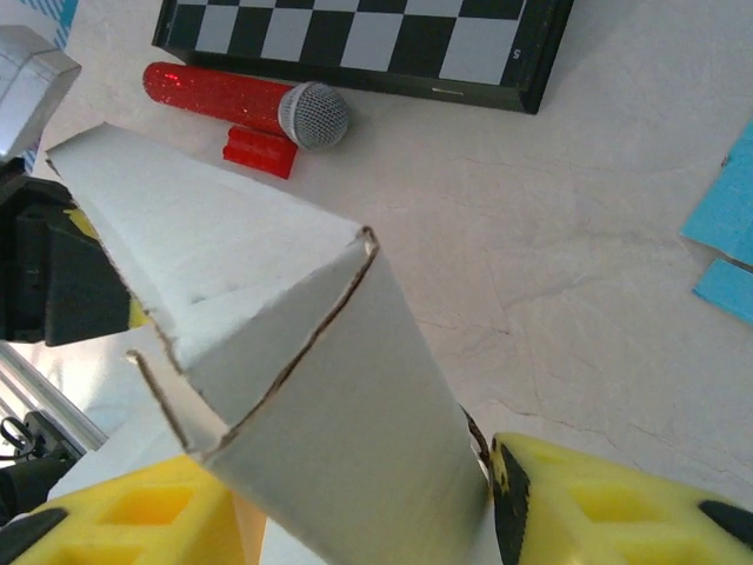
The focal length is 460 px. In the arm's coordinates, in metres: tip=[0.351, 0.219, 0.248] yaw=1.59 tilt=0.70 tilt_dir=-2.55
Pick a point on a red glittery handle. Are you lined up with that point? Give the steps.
Red glittery handle: pixel (244, 100)
Spot straight below the gripper: (378, 458)
Gap right in the image ~ -0.205 m
Gap up in the image ~ 0.218 m
Image right, in the arm's axes = (cos(yaw), sin(yaw)) = (cos(1.59), sin(1.59)) = (-0.019, 1.000)
Image up, in the arm's axes = (-sin(yaw), cos(yaw)) = (-1.000, -0.019)
Move = gap right * image right + gap up * image up = -0.205 * (-0.019, 1.000) + 0.218 * (-1.000, -0.019) = (-0.214, -0.209) m
Goal = tip + move = (0.351, 0.219) + (-0.214, -0.209) = (0.137, 0.010) m
Distance to move = sqrt((-0.214)**2 + (-0.209)**2) = 0.299 m
Lined up (within 0.02 m)? 0.299 >= 0.02, so no
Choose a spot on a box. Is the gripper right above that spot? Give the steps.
Box: pixel (297, 379)
Spot straight below the gripper: (378, 458)
Gap right in the image ~ 0.009 m, after correcting for the viewing angle (in raw pixels, the point is left of the landing spot)
Gap up in the image ~ 0.020 m
Image right, in the arm's axes = (cos(yaw), sin(yaw)) = (cos(1.59), sin(1.59)) = (-0.019, 1.000)
Image up, in the arm's axes = (-sin(yaw), cos(yaw)) = (-1.000, -0.019)
Move = gap right * image right + gap up * image up = 0.009 * (-0.019, 1.000) + 0.020 * (-1.000, -0.019) = (-0.020, 0.009) m
Goal = tip + move = (0.351, 0.219) + (-0.020, 0.009) = (0.331, 0.228) m
Distance to move = sqrt((-0.020)**2 + 0.009**2) = 0.022 m
Lined up (within 0.02 m)? 0.022 >= 0.02, so no
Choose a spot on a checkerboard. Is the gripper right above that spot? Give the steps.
Checkerboard: pixel (453, 44)
Spot straight below the gripper: (378, 458)
Gap right in the image ~ -0.028 m, after correcting for the viewing angle (in raw pixels, the point is right of the landing spot)
Gap up in the image ~ 0.211 m
Image right, in the arm's axes = (cos(yaw), sin(yaw)) = (cos(1.59), sin(1.59)) = (-0.019, 1.000)
Image up, in the arm's axes = (-sin(yaw), cos(yaw)) = (-1.000, -0.019)
Move = gap right * image right + gap up * image up = -0.028 * (-0.019, 1.000) + 0.211 * (-1.000, -0.019) = (-0.210, -0.032) m
Goal = tip + move = (0.351, 0.219) + (-0.210, -0.032) = (0.141, 0.187) m
Distance to move = sqrt((-0.210)**2 + (-0.032)**2) = 0.212 m
Lined up (within 0.02 m)? 0.212 >= 0.02, so no
